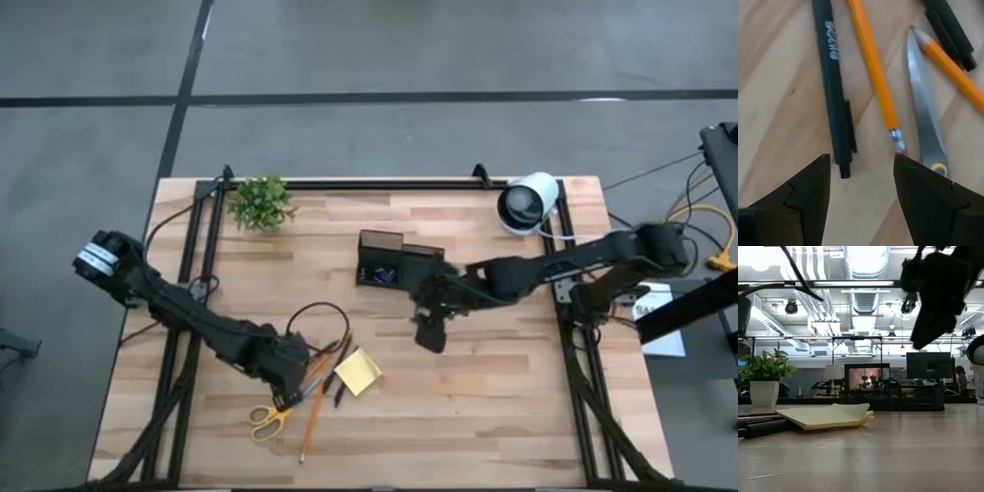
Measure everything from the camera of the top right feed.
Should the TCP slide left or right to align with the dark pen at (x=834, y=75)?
left
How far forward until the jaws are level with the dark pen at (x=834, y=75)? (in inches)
1.1 inches
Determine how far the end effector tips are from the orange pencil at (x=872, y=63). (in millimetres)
57 millimetres
